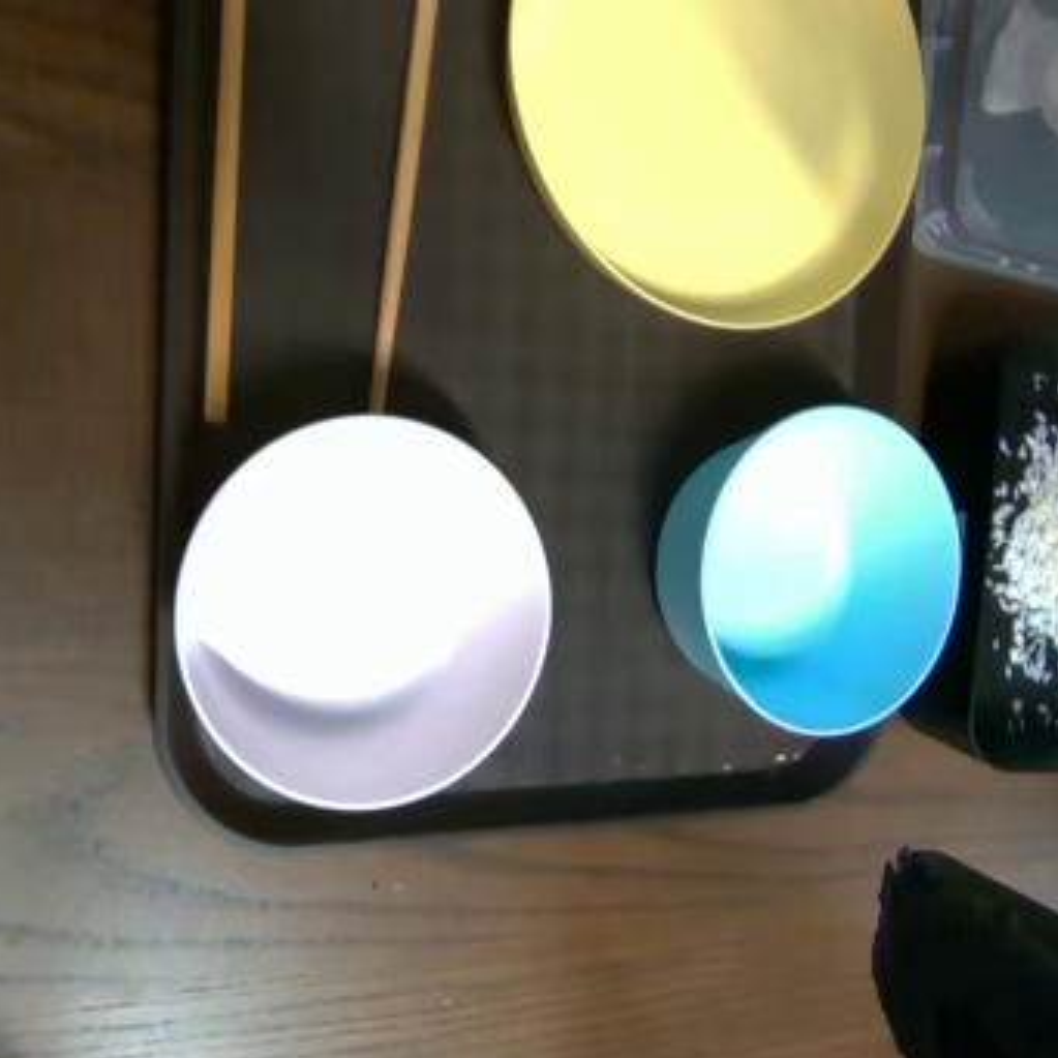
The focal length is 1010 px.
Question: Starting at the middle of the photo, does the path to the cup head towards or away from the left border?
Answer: away from

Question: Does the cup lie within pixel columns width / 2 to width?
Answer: yes

